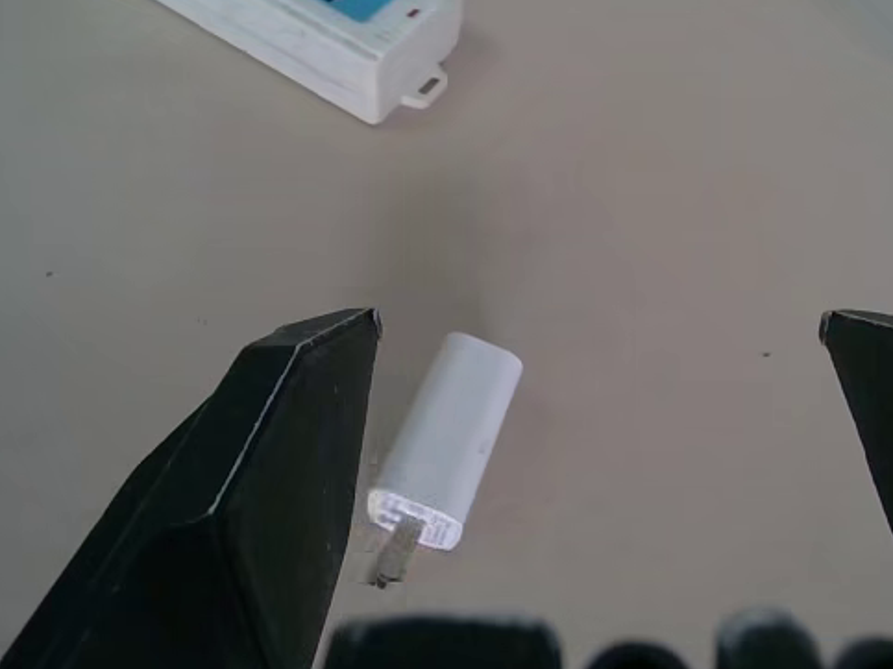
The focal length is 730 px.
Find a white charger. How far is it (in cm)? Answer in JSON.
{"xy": [426, 492], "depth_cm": 18.3}
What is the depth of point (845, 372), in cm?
9.8
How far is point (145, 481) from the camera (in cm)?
6.1
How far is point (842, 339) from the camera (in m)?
0.099
